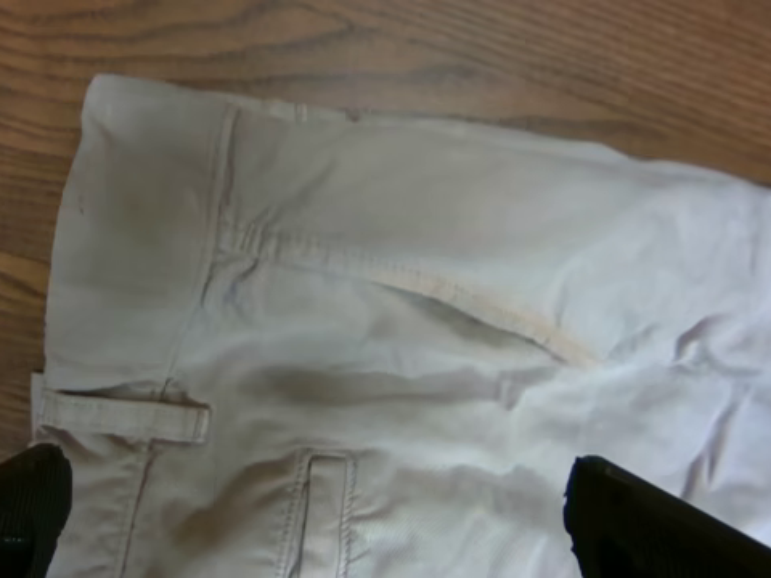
If we only count the gripper's forward direction, how far is the fabric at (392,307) from the fingertips? Answer: 11 centimetres
Which way, and how far, should the hand shift sideways to be centered on the fabric? Answer: 3 centimetres right
